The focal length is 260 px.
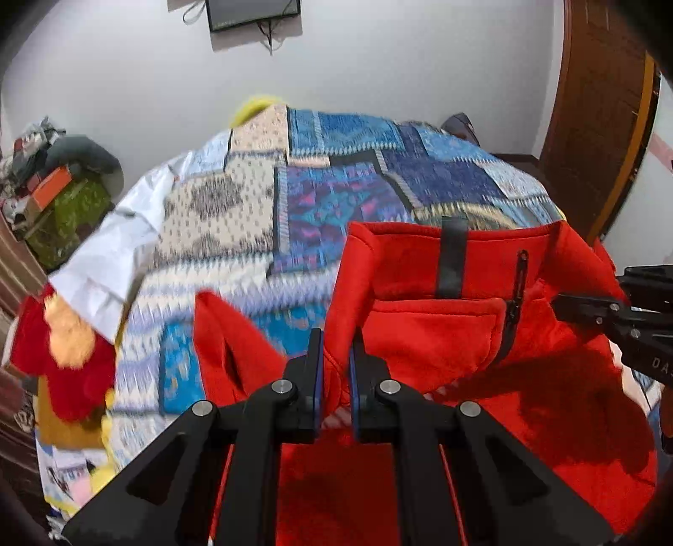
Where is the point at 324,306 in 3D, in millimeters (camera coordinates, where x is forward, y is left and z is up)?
(285, 13, -37)

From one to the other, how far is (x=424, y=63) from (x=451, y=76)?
19.8cm

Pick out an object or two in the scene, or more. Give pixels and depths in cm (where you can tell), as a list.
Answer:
- patchwork bed (261, 202): 42.0 cm
- wall-mounted dark screen (251, 14)
- red fleece jacket (442, 329): 13.1 cm

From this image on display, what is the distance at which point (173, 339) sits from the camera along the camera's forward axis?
0.861ft

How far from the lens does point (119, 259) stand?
1.139 ft

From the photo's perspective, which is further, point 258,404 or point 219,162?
point 219,162

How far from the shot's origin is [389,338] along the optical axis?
13.0 centimetres

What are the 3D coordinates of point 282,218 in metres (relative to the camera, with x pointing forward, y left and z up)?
(0.403, 0.086, 0.086)

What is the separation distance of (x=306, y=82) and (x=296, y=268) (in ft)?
3.813

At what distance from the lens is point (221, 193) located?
423 mm

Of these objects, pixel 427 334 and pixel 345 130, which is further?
pixel 345 130

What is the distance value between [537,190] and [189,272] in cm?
64.3

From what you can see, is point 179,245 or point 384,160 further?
point 384,160

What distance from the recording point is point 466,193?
0.368 m

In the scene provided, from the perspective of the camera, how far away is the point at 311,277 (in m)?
0.307

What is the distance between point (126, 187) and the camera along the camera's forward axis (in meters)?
1.095

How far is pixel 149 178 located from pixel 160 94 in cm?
81.2

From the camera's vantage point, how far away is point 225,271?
34.1 cm
